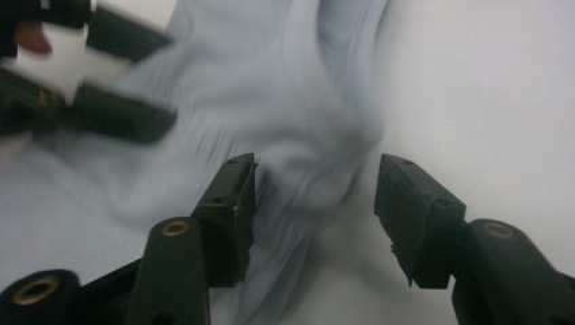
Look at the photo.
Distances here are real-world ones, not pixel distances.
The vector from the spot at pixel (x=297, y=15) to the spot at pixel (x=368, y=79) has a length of 49 mm.
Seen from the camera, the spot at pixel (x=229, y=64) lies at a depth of 167 mm.
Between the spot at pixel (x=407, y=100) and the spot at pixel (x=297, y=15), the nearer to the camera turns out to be the spot at pixel (x=297, y=15).
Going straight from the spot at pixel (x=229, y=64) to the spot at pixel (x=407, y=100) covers 106 mm.
